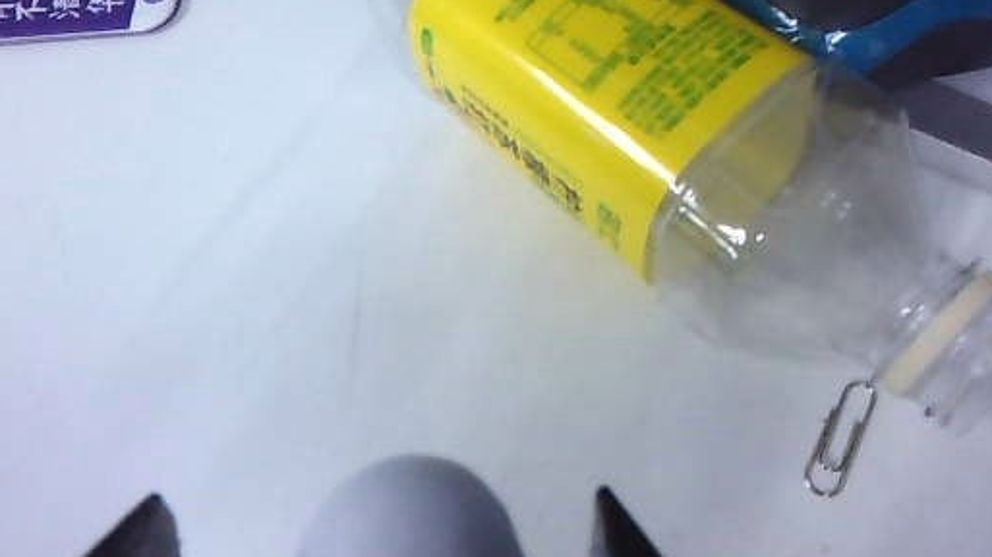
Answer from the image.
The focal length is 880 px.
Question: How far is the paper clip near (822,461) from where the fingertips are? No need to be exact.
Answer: Looks like 14 centimeters.

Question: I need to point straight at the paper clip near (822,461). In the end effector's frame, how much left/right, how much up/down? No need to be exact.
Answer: Move 9 centimeters right and 8 centimeters down.

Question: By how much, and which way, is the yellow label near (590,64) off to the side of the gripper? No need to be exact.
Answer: Approximately 3 centimeters right.

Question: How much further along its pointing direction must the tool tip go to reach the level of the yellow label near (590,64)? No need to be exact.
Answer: Close to 12 centimeters.

